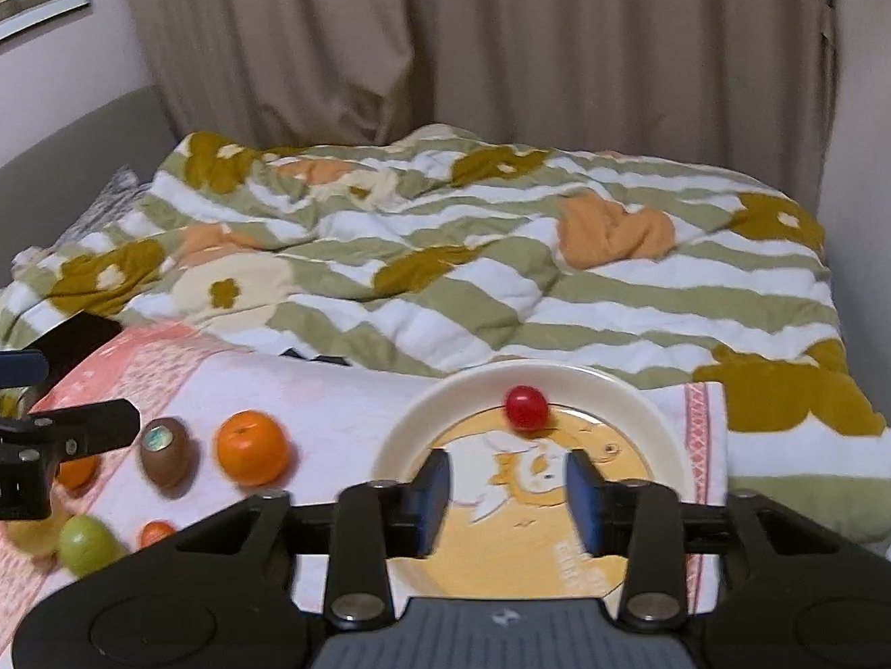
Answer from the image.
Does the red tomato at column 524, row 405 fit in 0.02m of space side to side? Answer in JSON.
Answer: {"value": false}
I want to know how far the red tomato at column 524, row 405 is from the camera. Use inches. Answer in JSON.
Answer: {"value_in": 13.5}
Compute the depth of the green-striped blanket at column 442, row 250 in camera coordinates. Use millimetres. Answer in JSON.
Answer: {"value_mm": 881}
